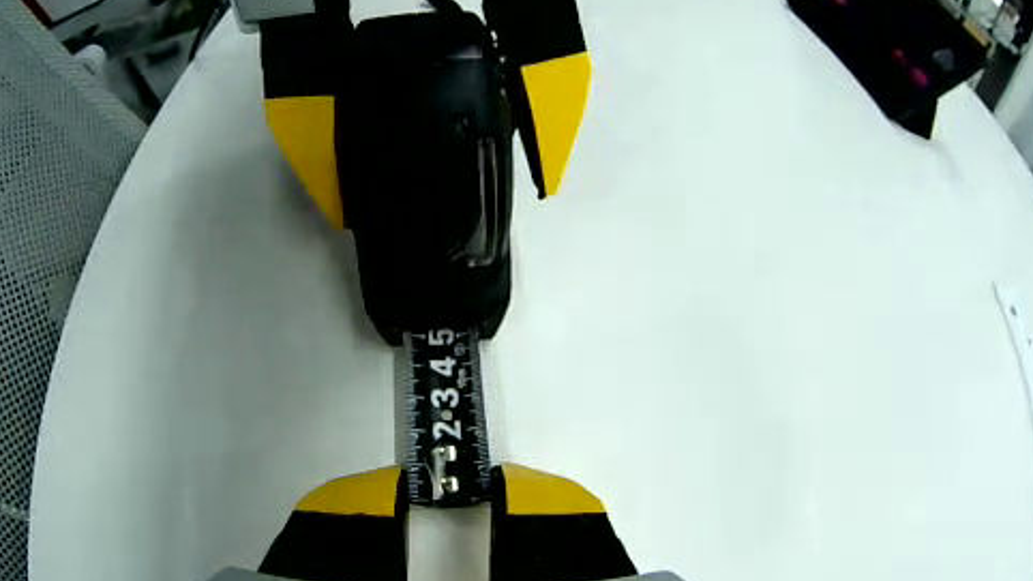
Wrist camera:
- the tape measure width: 2 cm.
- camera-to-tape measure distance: 13 cm.
